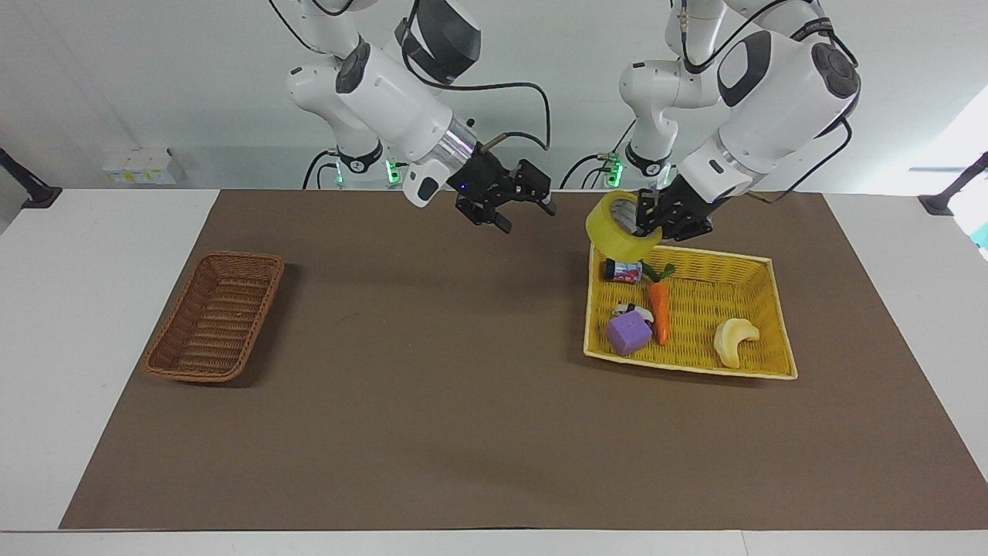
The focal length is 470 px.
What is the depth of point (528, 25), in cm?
152.8
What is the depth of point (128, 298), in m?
1.030
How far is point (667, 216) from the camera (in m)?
0.706
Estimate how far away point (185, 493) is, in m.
0.805
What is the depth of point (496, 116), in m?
1.803
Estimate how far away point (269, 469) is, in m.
0.829
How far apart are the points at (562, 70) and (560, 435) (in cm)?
128.4
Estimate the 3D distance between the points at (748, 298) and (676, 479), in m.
0.444
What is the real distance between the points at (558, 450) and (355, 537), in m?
0.370
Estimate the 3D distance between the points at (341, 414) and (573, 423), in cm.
43.4
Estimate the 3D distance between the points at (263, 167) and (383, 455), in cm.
155.2
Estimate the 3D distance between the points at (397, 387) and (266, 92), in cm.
132.1
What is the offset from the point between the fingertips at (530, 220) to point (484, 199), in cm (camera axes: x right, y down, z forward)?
-7.3, -2.4, -5.4
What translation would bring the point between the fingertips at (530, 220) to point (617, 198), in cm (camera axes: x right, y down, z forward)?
14.1, -3.5, 0.3
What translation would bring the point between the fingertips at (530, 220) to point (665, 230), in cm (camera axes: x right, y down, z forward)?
21.6, 1.6, -0.1
